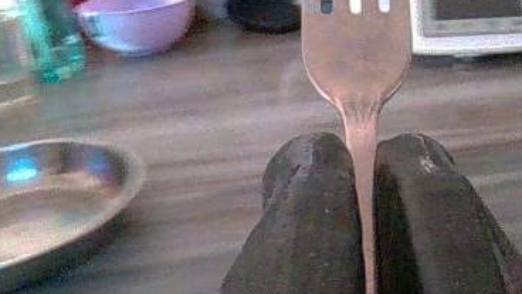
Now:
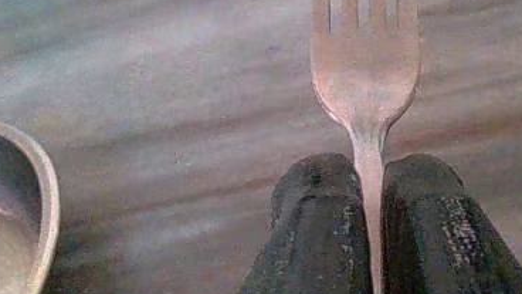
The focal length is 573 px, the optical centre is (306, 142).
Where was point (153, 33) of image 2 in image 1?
[168, 123]
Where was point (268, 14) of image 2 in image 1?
[233, 119]
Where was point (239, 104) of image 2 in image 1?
[215, 151]
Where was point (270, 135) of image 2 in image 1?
[231, 161]
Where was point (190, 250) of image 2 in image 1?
[190, 195]
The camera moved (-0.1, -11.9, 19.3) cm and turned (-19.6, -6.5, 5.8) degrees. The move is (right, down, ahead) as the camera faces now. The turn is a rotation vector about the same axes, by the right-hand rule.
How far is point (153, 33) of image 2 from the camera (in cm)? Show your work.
Match in image 1: (168, 123)
Lens distortion: small
Without the rotation = (168, 123) rotated by (19.6, 6.5, -5.8) degrees = (217, -69)
Parallax in y = -69 − 33 = -102 px
Pixels from centre = -69 − 142 = -211 px
Depth = (focal length × move down − pixels from centre × move ahead) / parallax = (573 × (-11.9) − (-211) × 19.3) / (-102) = (-6818.7 − (-4072.3)) / (-102) = -2746.4 / (-102) = 26.9 cm
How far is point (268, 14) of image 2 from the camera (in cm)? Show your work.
Match in image 1: (233, 119)
Lens distortion: small
Without the rotation = (233, 119) rotated by (19.6, 6.5, -5.8) degrees = (283, -82)
Parallax in y = -82 − 14 = -96 px
Pixels from centre = -82 − 142 = -224 px
Depth = (focal length × move down − pixels from centre × move ahead) / parallax = (573 × (-11.9) − (-224) × 19.3) / (-96) = (-6818.7 − (-4323.2)) / (-96) = -2495.5 / (-96) = 26.0 cm
